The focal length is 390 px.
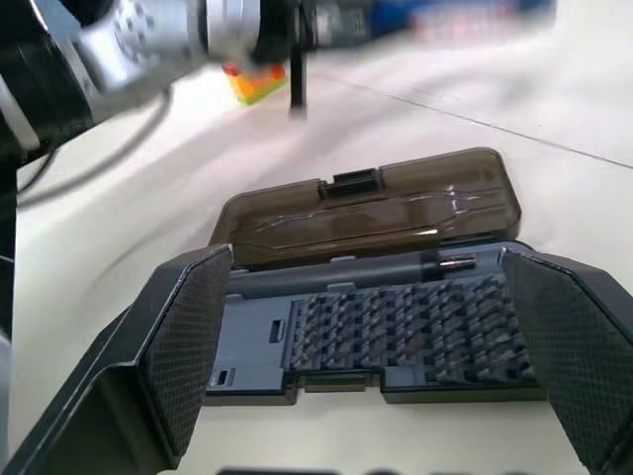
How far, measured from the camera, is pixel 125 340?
60 mm

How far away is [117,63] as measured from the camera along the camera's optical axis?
0.764 feet

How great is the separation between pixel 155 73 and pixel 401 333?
0.695ft

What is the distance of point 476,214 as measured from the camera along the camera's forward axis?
9.19 inches

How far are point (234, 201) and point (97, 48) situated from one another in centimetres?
14.3

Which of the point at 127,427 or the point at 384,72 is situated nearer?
the point at 127,427

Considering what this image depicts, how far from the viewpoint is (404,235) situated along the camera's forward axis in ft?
0.792

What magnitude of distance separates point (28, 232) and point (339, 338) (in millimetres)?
410

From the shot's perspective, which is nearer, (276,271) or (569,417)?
(569,417)

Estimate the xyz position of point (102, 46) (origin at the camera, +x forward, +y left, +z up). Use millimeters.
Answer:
(228, 125, 114)

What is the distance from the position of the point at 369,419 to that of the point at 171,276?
13.9cm

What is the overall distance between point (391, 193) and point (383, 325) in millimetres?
109

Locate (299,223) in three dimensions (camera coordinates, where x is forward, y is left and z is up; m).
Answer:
(0.282, 0.010, 0.010)

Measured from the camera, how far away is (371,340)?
193 mm

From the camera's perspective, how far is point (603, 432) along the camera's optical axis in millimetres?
64

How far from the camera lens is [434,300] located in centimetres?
19.8

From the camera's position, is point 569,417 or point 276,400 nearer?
point 569,417

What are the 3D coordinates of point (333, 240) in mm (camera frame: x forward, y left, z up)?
(257, -14, -2)

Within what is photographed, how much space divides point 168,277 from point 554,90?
0.340m

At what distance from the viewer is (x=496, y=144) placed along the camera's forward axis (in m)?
0.280

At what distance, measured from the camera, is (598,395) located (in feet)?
0.214

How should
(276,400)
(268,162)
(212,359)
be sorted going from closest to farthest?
1. (212,359)
2. (276,400)
3. (268,162)

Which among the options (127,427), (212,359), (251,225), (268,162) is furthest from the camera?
(268,162)
